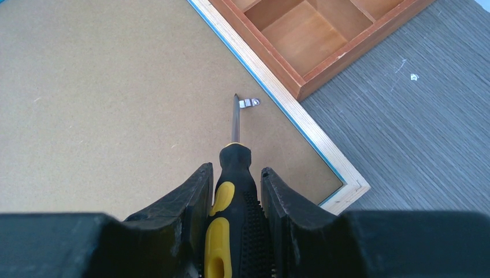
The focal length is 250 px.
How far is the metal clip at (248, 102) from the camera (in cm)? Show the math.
True size ≈ 2.0 cm
Opposite edges: (239, 104), (259, 100)
Size in pixels = √((259 − 239)² + (104 − 100)²) = 20 px
Depth = focal length × true size ÷ size in pixels = 250 × 2.0 ÷ 20 = 25.0 cm
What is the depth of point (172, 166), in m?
0.244
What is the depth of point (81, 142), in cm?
25.6
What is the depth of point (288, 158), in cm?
23.8
